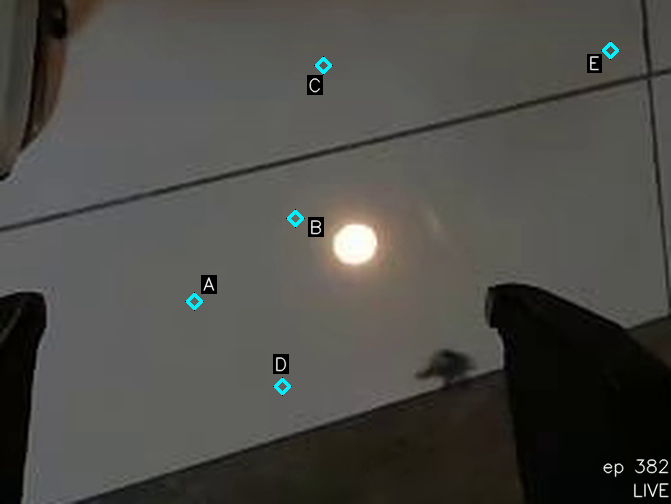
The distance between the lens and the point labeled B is 639 millimeters.
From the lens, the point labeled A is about 651 millimeters away.
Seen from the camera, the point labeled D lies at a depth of 686 millimeters.
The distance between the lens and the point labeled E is 629 millimeters.
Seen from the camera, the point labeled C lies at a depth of 602 millimeters.
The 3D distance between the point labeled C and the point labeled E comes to 169 millimeters.
